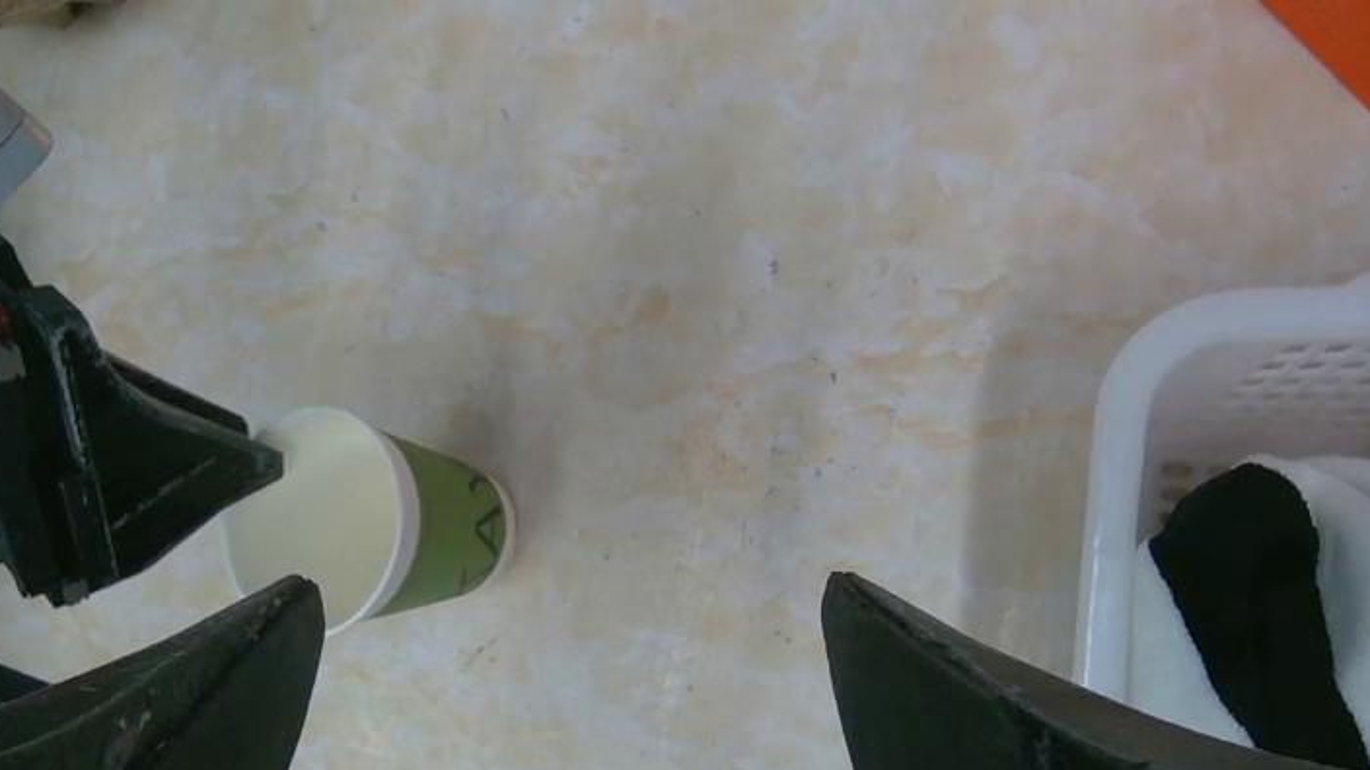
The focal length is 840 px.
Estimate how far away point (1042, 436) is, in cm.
34.8
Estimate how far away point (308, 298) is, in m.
0.45
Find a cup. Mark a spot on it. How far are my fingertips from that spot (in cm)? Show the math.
Where the fingertips would meet: pixel (571, 589), depth: about 14.9 cm
Cup: pixel (384, 520), depth: about 31.4 cm
Forward = object depth - fingertip depth = 31.4 - 14.9 = 16.5 cm
Right of the fingertips: about -7.4 cm
Down from the fingertips: about -0.3 cm
Distance = sqrt(forward^2 + right^2 + down^2) = sqrt(16.5^2 + (-7.4)^2 + (-0.3)^2) = 18.1 cm
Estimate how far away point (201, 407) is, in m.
0.33
